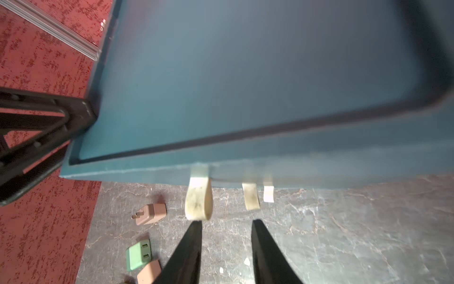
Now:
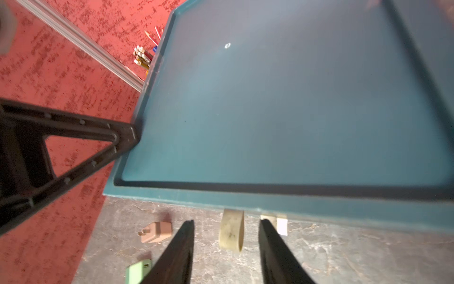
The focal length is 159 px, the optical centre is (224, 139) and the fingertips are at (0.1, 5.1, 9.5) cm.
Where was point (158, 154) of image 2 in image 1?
[115, 124]
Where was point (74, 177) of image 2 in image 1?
[10, 161]
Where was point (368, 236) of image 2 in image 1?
[353, 194]
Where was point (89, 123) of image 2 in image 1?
[25, 98]
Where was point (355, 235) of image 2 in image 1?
[341, 195]
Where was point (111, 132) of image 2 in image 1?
[58, 108]
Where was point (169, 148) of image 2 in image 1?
[126, 116]
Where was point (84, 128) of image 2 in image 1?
[20, 106]
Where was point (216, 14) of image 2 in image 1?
out of view
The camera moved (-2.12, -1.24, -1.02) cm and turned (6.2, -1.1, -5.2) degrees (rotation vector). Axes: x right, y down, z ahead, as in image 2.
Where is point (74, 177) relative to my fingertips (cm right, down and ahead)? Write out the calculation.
Same point in image 1: (10, 161)
Lens distortion: small
Without the rotation = (10, 161) rotated by (-6.2, 1.1, 5.2) degrees = (14, 159)
Parallax in x = 14 - 74 = -60 px
Pixels from centre = 14 - 224 = -210 px
Depth = (focal length · move right - pixels from centre · move ahead) / parallax = (159 · (-2.12) - (-210) · (-1.02)) / (-60) = (-337.08 - 214.2) / (-60) = -551.28 / (-60) = 9.2 cm
Right of the camera = (x - centre x) · depth / focal length = (74 - 224) · 9.2 / 159 = -8.7 cm
Down from the camera = (y - centre y) · depth / focal length = (177 - 139) · 9.2 / 159 = 2.2 cm
Offset = (right, down, depth) - fingertips = (-8.7, 2.2, 9.2) - (0.1, 5.1, 9.5) = (-8.8, -2.9, -0.3) cm
If I closed now, would that point be between the fingertips? no
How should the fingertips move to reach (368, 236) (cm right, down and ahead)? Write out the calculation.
Same point in image 1: (353, 194)
Lens distortion: small
Without the rotation = (353, 194) rotated by (-6.2, 1.1, 5.2) degrees = (358, 228)
Parallax in x = 358 - 368 = -10 px
Pixels from centre = 358 - 224 = 134 px
Depth = (focal length · move right - pixels from centre · move ahead) / parallax = (159 · (-2.12) - 134 · (-1.02)) / (-10) = (-337.08 - (-136.68)) / (-10) = -200.4 / (-10) = 20.0 cm
Right of the camera ≈ 18.2 cm
Down from the camera ≈ 11.4 cm
Offset = (right, down, depth) - fingertips = (18.2, 11.4, 20.0) - (0.1, 5.1, 9.5) = (18.1, 6.3, 10.5) cm
If I closed now, would that point be between the fingertips? no
